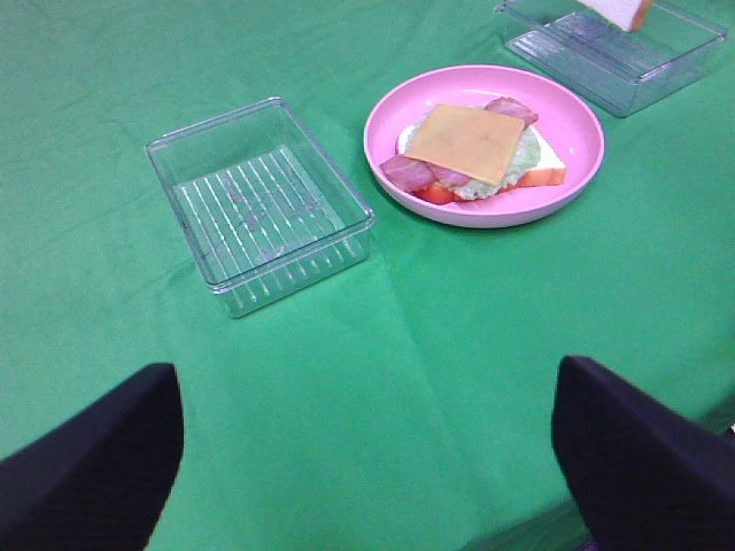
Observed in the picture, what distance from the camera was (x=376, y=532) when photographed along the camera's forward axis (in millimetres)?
331

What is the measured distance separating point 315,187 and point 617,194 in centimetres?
26.6

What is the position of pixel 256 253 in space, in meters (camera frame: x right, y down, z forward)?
(-0.091, 0.002, 0.476)

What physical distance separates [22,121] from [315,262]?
0.41 m

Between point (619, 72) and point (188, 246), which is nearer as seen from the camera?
point (188, 246)

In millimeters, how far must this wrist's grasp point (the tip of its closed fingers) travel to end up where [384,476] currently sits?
255

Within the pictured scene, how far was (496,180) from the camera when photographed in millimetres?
476

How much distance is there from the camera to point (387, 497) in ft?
1.13

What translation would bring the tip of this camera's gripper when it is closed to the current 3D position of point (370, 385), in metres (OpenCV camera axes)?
(0.004, 0.061, 0.271)

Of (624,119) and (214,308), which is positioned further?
(624,119)

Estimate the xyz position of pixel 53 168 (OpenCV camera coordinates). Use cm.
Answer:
(-30.9, -8.2, 56.7)

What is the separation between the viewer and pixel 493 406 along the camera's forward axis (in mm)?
376

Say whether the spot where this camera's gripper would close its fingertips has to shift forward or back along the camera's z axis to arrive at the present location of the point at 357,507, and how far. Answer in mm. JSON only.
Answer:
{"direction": "forward", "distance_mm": 220}

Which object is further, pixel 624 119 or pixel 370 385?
pixel 624 119

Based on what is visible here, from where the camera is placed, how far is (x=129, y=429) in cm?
9.5

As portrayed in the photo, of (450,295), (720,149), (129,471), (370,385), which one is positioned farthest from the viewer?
(720,149)

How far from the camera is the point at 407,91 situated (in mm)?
565

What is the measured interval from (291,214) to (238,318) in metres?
0.11

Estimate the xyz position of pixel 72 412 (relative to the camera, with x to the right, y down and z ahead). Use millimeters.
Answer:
(-201, 111, 393)

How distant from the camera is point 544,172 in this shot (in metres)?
0.49

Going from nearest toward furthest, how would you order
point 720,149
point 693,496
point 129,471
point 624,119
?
point 693,496
point 129,471
point 720,149
point 624,119

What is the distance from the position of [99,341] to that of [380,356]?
21.2cm

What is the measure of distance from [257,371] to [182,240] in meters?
0.15

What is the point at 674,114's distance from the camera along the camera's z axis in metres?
0.56

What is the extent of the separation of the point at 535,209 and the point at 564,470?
14.16 inches

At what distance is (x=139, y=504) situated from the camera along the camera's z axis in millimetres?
100

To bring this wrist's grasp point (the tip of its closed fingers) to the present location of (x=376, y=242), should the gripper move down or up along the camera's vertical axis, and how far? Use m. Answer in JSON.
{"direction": "up", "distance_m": 0.038}
